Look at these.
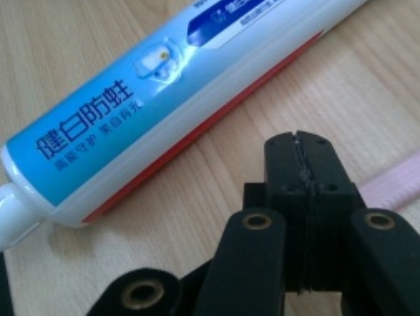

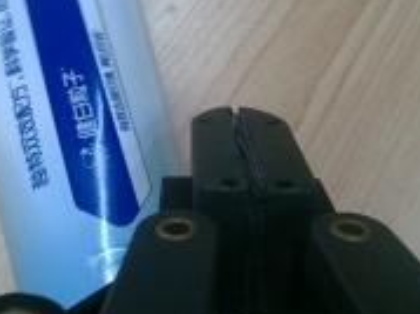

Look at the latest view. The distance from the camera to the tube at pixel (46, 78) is 0.104 metres.
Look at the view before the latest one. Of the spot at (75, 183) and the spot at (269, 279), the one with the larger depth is the spot at (75, 183).
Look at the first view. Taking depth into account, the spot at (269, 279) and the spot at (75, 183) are 0.079 metres apart.
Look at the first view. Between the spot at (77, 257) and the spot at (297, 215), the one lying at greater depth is the spot at (77, 257).
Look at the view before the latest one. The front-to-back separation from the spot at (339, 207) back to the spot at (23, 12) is 0.135 metres.
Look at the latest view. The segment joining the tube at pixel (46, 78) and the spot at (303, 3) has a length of 0.078 metres.
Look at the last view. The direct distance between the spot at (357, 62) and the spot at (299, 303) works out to 0.082 metres.
